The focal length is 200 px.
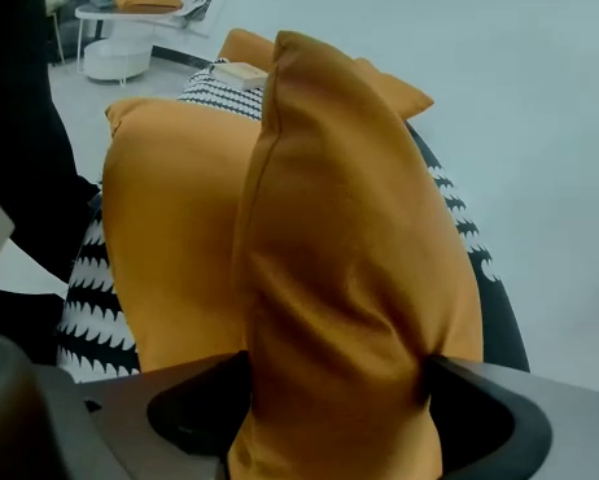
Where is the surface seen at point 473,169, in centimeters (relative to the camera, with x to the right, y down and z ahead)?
(42.3, -19.1, 36.3)

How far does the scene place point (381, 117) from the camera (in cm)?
7.6

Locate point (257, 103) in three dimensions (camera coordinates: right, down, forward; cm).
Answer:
(-16.4, -49.4, 64.9)

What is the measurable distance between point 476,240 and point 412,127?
1.497ft

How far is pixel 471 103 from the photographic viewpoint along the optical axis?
38.0cm

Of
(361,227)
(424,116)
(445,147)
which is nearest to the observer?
(361,227)

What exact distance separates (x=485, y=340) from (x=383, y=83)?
2.267 feet

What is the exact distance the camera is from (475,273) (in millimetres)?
276

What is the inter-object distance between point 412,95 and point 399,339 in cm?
59.9

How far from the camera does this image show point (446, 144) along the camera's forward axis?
441mm

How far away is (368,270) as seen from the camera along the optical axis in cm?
6.8

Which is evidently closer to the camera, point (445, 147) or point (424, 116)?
point (445, 147)

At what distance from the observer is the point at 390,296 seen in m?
0.07

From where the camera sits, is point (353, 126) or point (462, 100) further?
point (462, 100)

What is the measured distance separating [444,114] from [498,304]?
22.37 inches

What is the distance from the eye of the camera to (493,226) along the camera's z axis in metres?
0.30

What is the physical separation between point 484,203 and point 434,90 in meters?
0.47

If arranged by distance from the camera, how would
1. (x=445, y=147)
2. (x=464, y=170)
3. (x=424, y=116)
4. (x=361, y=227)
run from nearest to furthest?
(x=361, y=227) < (x=464, y=170) < (x=445, y=147) < (x=424, y=116)

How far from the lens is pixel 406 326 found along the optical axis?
2.65 inches

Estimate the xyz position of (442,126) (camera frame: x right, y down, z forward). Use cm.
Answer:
(41.6, -36.0, 46.0)

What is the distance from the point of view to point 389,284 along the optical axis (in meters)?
0.07

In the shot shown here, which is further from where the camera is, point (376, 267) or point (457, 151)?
point (457, 151)
